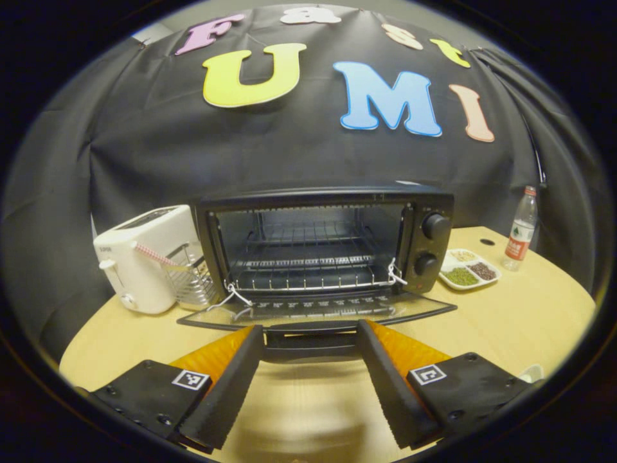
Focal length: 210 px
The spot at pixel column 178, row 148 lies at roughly 19.0 inches from the camera.
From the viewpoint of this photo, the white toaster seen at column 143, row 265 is 9.7 inches away.
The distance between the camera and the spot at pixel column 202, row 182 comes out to 20.7 inches.
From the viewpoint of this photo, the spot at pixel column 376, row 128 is 20.2 inches away.
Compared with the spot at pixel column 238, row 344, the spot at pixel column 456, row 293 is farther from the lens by 7.4 inches.
